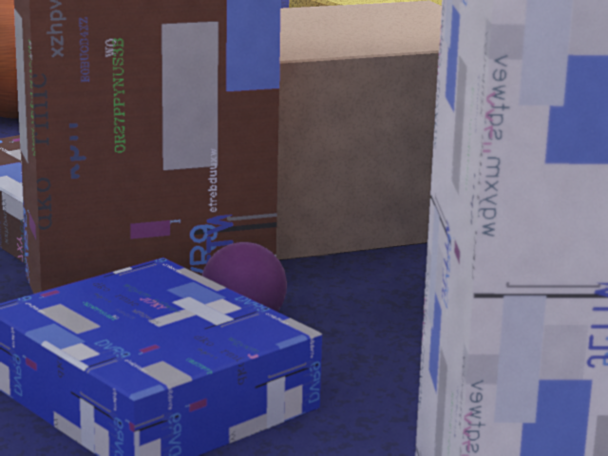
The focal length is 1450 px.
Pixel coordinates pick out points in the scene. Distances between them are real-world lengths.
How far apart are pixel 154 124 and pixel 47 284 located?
2.74 inches

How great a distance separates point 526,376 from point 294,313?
0.687 ft

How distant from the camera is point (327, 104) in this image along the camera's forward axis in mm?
566

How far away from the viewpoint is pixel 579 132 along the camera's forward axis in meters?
0.311

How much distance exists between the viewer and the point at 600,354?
0.330 m

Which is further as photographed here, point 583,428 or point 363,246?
point 363,246

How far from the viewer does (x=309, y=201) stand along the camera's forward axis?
577 millimetres

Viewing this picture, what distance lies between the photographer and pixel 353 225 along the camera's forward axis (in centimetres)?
58.8

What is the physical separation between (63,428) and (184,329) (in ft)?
0.157

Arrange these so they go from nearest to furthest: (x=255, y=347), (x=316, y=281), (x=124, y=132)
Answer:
(x=255, y=347), (x=124, y=132), (x=316, y=281)

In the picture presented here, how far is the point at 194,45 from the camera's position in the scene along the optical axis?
1.671 ft

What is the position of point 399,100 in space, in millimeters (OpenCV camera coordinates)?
(38, -51, 577)

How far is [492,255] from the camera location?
32.0 cm

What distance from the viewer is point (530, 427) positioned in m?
0.335

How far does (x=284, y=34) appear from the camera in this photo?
0.597m

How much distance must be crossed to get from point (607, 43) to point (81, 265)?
10.53 inches

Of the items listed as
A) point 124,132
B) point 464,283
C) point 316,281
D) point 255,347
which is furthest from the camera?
point 316,281

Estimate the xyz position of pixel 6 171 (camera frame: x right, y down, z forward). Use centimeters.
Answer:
(-12.2, -2.3, 59.5)

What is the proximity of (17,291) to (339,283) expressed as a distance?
12.3cm

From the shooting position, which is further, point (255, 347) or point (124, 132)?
point (124, 132)

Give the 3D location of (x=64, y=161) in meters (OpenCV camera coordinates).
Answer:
(-0.084, -0.023, 0.508)

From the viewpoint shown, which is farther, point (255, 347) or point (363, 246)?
point (363, 246)

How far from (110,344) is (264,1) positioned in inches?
5.66
